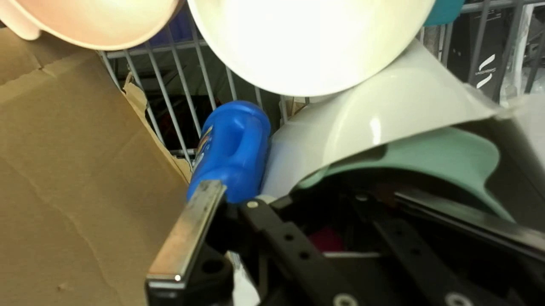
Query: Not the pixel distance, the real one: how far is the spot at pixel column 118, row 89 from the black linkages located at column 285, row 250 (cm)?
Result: 23.9
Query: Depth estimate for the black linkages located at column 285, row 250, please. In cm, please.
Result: 8.7
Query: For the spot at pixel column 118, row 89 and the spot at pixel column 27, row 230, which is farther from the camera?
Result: spot at pixel column 118, row 89
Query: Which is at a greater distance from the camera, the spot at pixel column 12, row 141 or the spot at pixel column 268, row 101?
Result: spot at pixel column 268, row 101
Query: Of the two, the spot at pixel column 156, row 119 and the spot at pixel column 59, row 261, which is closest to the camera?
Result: spot at pixel column 59, row 261
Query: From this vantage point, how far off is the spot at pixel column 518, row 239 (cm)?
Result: 9.4
